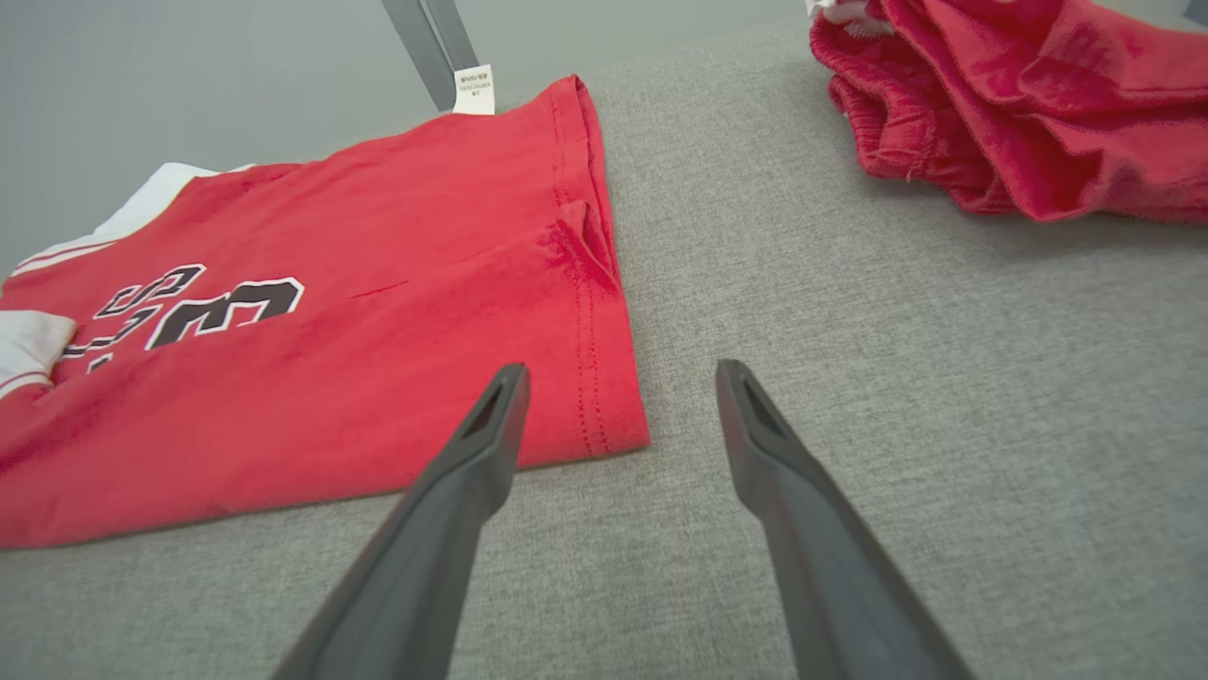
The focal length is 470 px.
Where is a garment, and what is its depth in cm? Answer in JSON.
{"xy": [291, 329], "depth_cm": 19.8}
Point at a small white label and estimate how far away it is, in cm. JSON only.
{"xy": [476, 81], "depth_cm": 29.2}
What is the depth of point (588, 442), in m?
0.140
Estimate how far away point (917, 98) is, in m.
0.158
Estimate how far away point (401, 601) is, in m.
0.059
